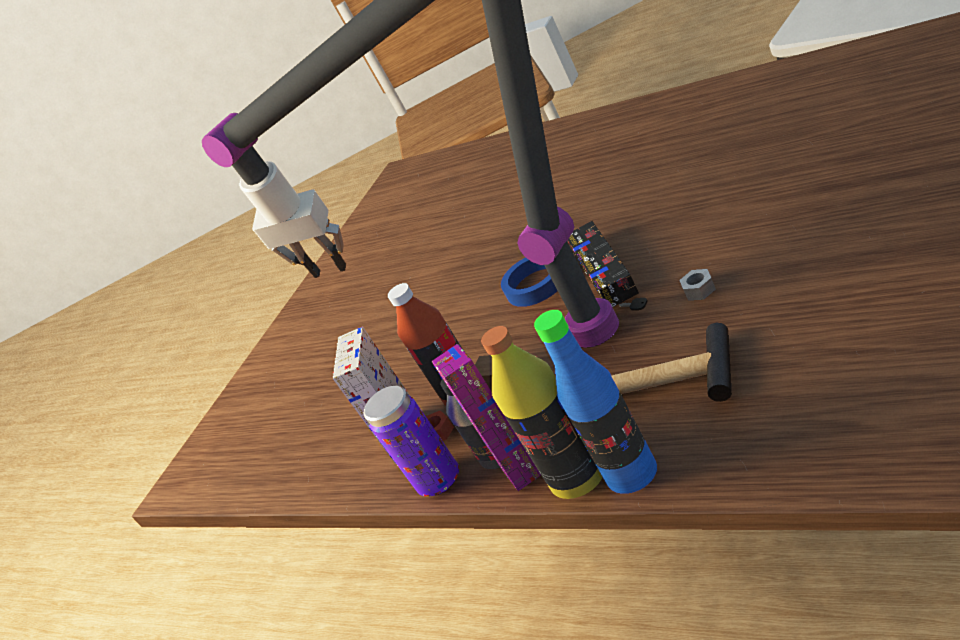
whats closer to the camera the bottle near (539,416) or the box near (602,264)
The bottle.
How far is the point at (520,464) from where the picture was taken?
3.6 ft.
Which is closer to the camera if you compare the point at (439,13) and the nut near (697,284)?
The nut near (697,284).
